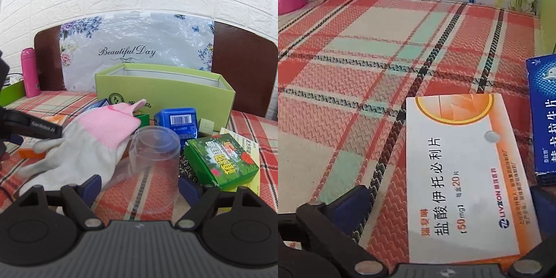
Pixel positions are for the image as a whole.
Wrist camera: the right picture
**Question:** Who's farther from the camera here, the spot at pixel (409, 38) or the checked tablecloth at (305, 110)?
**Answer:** The spot at pixel (409, 38), it's more distant.

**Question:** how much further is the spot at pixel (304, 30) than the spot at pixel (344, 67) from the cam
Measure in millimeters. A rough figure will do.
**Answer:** The spot at pixel (304, 30) is farther by 53 millimeters.

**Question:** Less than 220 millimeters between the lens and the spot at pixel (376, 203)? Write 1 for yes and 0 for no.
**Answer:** 1

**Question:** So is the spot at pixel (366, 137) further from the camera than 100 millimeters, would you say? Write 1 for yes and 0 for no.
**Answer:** 1

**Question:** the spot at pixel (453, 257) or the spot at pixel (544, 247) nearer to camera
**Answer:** Looks like the spot at pixel (544, 247).

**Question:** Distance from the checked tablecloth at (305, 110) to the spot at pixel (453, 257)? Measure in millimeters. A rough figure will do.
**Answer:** I'd say 156 millimeters.

